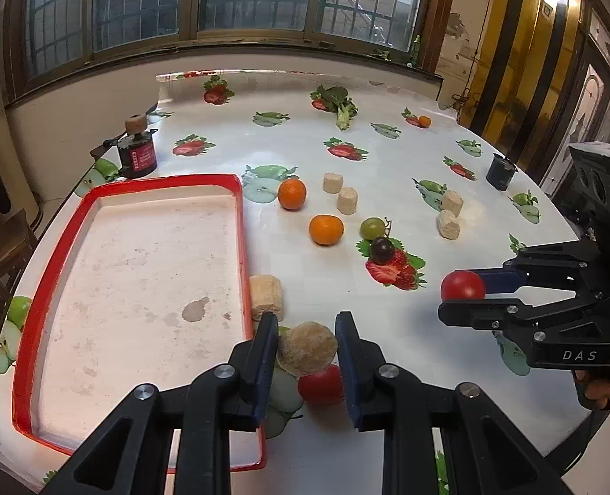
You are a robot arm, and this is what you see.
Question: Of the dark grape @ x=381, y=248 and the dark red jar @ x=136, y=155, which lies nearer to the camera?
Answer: The dark grape

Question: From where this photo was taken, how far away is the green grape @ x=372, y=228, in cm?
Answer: 28.9 cm

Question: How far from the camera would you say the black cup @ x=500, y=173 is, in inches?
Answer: 18.0 in

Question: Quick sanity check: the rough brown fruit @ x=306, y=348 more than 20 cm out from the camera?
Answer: No

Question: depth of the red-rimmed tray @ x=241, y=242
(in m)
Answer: 0.240 m

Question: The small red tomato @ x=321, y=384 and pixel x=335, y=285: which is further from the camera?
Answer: Pixel x=335, y=285

